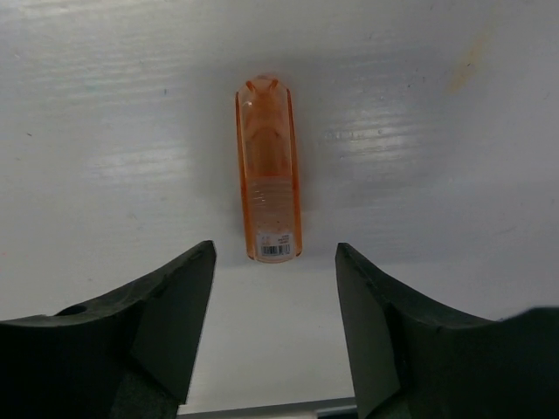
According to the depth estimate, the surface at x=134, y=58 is 0.120 m from the camera.
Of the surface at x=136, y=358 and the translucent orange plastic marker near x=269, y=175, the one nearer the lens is the surface at x=136, y=358.
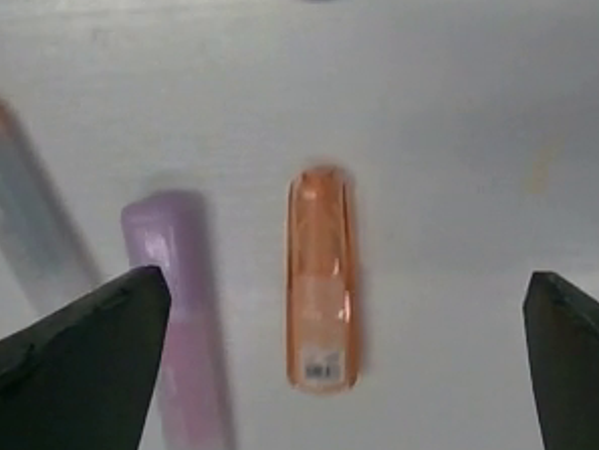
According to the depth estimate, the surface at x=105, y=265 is 0.310 m from the camera.
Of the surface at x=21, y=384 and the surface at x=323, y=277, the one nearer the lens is the surface at x=21, y=384.
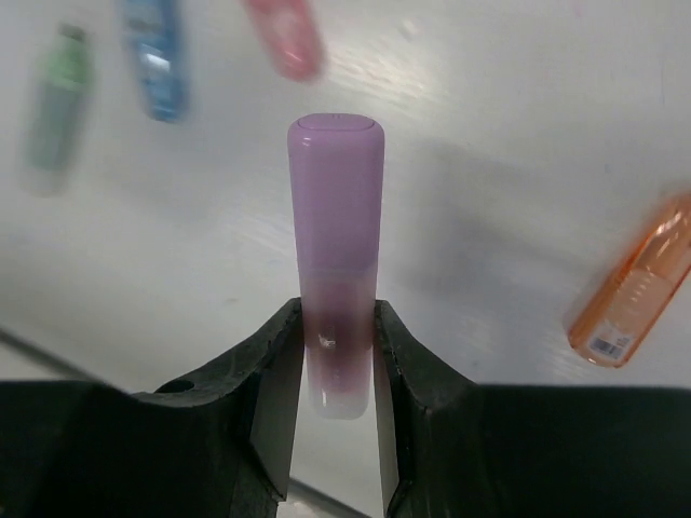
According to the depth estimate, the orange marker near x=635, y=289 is 0.184 m from the camera.
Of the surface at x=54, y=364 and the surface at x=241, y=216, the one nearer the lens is the surface at x=241, y=216.
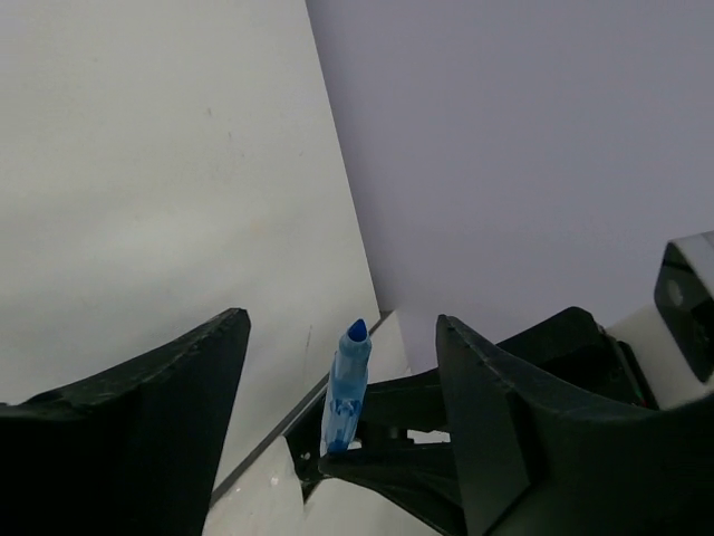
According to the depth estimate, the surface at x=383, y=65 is 0.738 m from the camera.
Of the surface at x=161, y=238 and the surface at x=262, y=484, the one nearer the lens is the surface at x=161, y=238.
